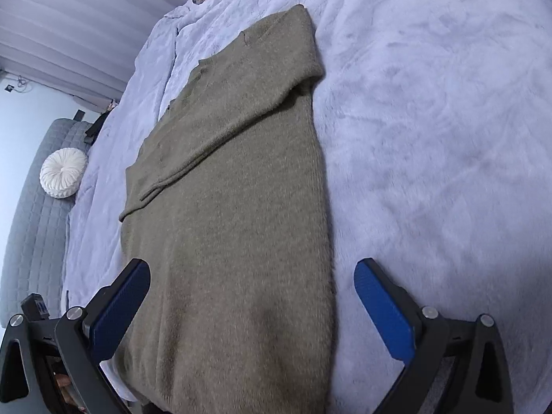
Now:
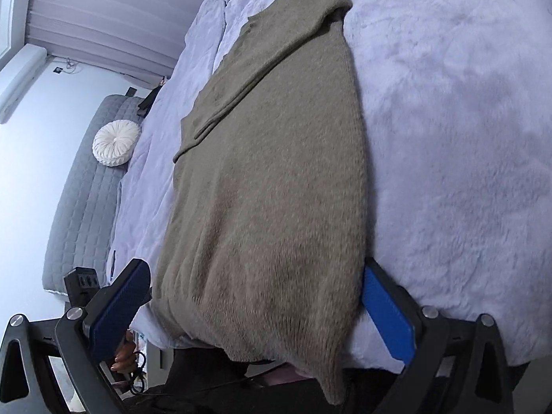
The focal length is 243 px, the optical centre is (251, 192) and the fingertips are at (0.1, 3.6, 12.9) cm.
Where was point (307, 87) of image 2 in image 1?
[266, 194]
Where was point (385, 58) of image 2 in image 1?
[368, 186]
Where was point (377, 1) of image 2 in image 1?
[362, 82]
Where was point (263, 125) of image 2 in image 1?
[214, 222]
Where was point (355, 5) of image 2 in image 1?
[330, 76]
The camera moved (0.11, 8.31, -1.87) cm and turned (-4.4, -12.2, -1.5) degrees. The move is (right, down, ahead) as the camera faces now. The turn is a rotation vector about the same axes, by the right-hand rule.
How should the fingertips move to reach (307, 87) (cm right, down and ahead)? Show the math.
Match in image 1: (266, 194)
Lens distortion: too large to triangulate
Depth by eye: about 20.1 cm
Right of the camera: about 5.1 cm
Down from the camera: about -9.5 cm
From the fingertips = (right, down, depth) - fingertips = (5.1, -9.5, 20.1) - (0.1, 3.6, 12.9) = (5.0, -13.1, 7.2) cm
Between the fingers? no
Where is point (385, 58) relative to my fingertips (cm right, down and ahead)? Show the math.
Match in image 1: (368, 186)
Lens distortion: too large to triangulate
Depth by eye: about 13.0 cm
Right of the camera: about 9.3 cm
Down from the camera: about -9.3 cm
From the fingertips = (right, down, depth) - fingertips = (9.3, -9.3, 13.0) - (0.1, 3.6, 12.9) = (9.2, -12.9, 0.1) cm
Between the fingers? no
